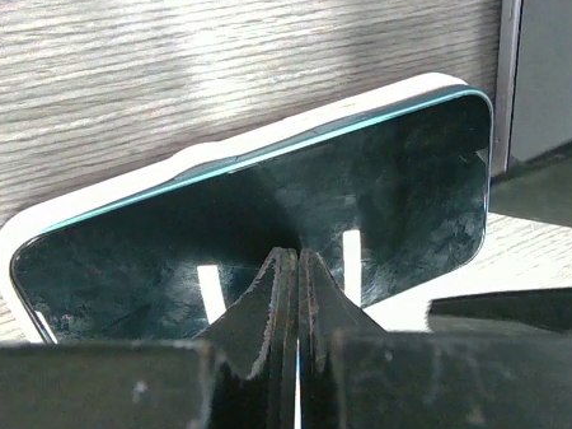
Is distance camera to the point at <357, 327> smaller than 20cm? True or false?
true
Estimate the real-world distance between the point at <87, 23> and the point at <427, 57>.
10.3cm
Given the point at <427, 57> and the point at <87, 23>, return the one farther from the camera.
the point at <427, 57>
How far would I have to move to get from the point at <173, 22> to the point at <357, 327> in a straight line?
8.8cm
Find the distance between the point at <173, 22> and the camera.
12.5cm
